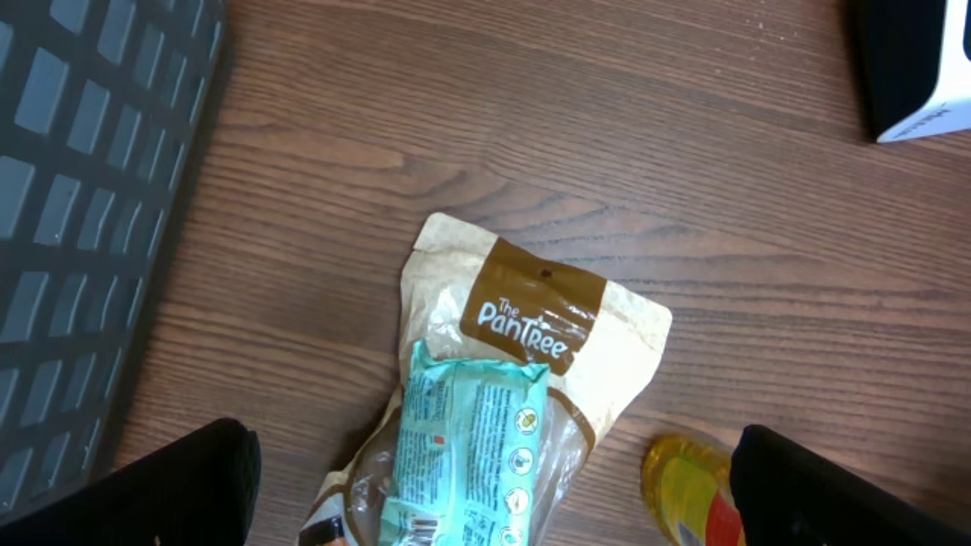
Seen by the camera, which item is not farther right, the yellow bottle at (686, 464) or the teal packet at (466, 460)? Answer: The teal packet
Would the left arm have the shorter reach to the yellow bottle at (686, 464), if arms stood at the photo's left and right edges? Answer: No
